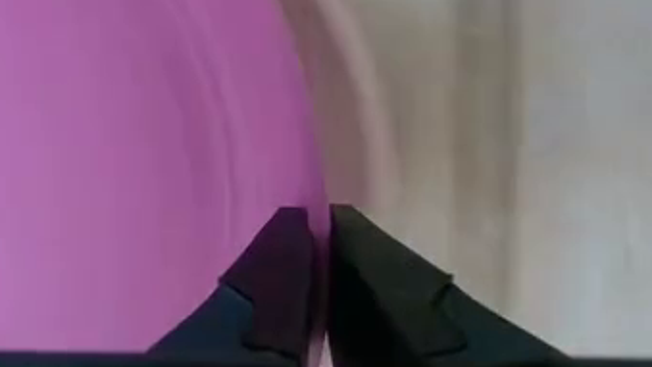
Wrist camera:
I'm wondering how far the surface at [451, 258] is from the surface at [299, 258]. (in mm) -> About 126 millimeters, straight-line.
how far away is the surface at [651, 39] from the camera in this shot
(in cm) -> About 17.6 centimeters.
